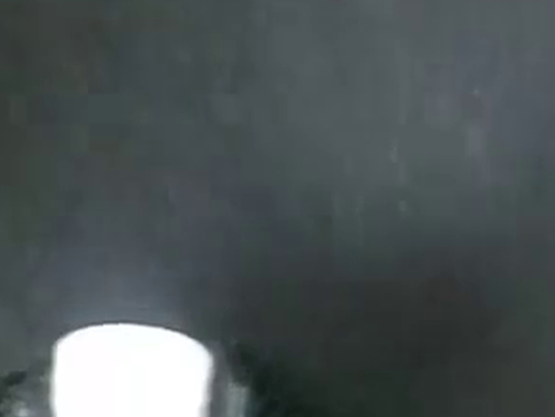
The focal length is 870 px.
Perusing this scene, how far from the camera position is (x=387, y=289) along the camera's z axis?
4.64 inches

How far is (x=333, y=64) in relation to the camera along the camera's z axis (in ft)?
0.348

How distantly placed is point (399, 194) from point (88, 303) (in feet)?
0.146

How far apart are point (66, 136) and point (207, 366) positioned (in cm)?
3.7

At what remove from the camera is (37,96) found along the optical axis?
0.349 feet

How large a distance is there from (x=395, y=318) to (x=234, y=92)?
0.038 m

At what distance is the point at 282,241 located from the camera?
4.52 inches

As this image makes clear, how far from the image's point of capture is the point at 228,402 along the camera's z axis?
11.9 centimetres

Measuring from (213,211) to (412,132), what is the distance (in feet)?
0.087

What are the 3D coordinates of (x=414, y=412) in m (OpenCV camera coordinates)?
(0.020, 0.029, 0.126)

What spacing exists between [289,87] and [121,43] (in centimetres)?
2.1

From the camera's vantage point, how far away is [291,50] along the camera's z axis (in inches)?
4.14

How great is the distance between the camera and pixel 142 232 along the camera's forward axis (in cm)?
11.4

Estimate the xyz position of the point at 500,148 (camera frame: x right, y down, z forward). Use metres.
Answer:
(0.027, -0.007, 0.111)

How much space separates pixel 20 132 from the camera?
0.108 metres

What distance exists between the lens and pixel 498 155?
11.1 cm

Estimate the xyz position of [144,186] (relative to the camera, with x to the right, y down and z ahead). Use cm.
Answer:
(-1.7, -0.3, 11.1)
